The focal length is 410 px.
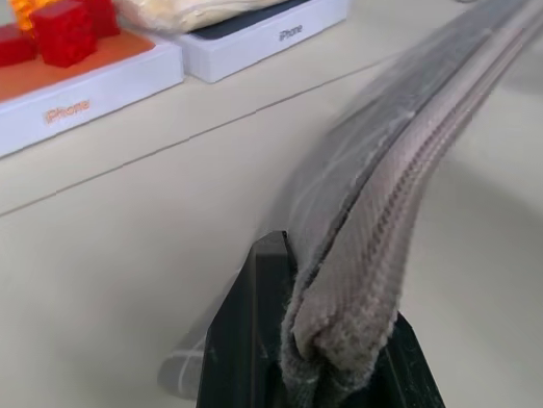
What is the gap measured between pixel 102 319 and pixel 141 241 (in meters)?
0.043

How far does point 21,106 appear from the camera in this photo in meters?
0.235

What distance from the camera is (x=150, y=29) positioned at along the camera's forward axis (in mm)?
312

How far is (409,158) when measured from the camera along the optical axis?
72 mm

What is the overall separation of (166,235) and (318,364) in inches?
5.80

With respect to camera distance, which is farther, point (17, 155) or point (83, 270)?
point (17, 155)

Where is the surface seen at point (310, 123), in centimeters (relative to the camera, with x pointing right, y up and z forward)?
(2.5, 5.2, 27.1)

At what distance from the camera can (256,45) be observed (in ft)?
1.063

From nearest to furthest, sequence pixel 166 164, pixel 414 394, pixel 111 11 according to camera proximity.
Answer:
pixel 414 394 < pixel 166 164 < pixel 111 11

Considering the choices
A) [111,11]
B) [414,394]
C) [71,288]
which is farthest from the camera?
[111,11]

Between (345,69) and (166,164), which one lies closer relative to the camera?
(166,164)

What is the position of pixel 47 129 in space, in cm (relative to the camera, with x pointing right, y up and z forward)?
(-13.8, 4.6, 24.9)

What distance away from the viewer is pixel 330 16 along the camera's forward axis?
1.235 feet

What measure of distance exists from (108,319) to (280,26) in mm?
268

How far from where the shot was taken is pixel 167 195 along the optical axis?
21.8 cm

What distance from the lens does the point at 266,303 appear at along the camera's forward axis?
0.066 metres

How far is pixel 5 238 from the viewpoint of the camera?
0.192 metres

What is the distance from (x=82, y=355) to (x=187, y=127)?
0.159 metres

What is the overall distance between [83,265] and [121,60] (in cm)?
15.6

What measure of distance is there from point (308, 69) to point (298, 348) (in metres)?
0.297

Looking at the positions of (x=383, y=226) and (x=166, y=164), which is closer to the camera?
(x=383, y=226)

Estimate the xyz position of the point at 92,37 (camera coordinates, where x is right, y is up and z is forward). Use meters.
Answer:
(-0.122, 0.113, 0.276)

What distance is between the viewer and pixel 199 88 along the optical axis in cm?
30.2
